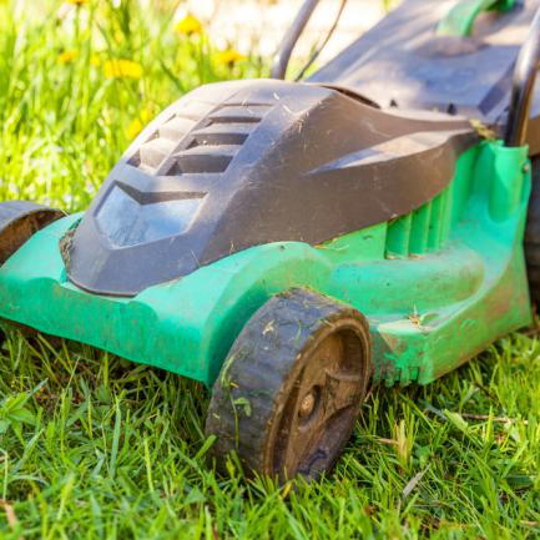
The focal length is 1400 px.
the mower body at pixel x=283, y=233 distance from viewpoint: 1.165 m
